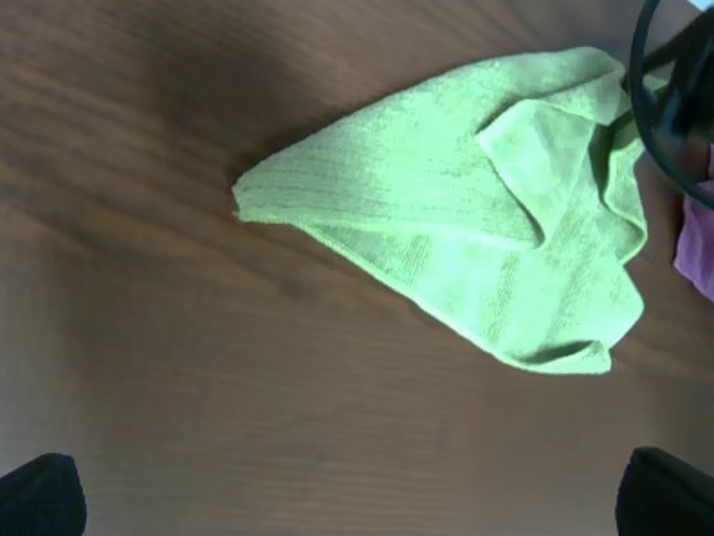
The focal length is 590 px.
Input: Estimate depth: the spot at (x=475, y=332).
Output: The depth of the spot at (x=475, y=332) is 346 millimeters.
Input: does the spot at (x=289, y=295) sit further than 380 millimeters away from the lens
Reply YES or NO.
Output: NO
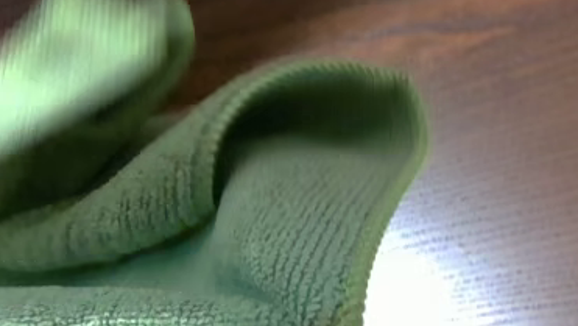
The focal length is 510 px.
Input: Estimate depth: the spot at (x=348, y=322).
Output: The depth of the spot at (x=348, y=322) is 85 millimeters.
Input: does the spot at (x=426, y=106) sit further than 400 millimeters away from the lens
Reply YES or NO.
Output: NO
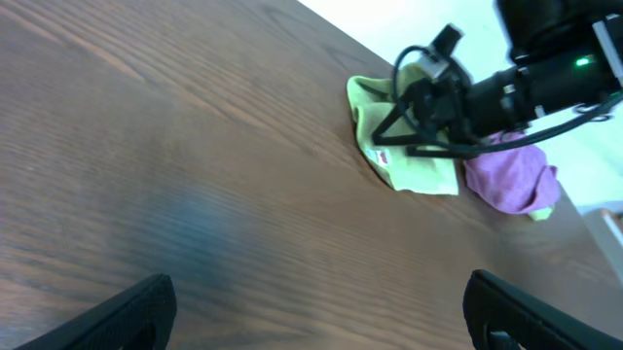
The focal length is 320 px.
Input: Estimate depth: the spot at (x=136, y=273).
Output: The depth of the spot at (x=136, y=273) is 194 millimeters.
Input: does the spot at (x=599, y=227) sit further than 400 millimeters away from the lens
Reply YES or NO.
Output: YES
